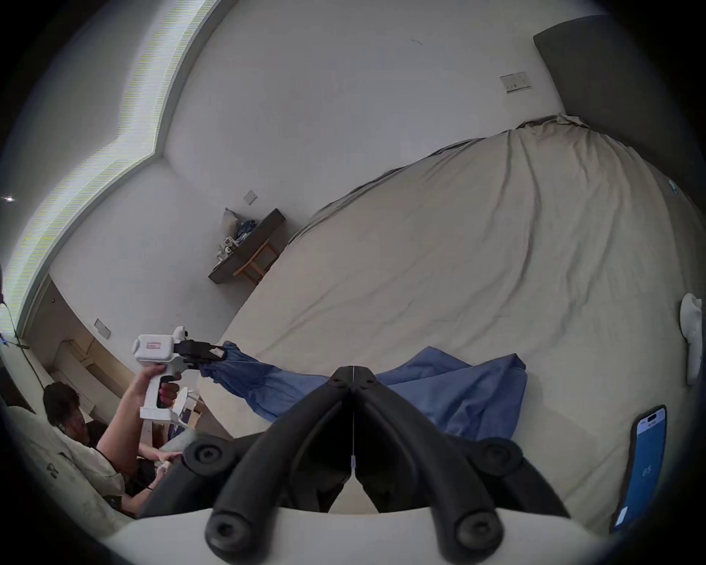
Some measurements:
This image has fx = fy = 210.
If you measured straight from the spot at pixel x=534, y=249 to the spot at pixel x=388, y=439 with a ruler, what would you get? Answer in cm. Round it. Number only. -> 41
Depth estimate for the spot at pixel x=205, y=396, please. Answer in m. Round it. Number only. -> 0.65
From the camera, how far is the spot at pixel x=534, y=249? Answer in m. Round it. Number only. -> 0.29
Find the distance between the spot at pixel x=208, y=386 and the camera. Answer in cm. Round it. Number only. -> 69
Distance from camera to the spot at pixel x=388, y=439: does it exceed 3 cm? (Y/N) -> Y.
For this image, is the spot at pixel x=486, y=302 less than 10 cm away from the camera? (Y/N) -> N.
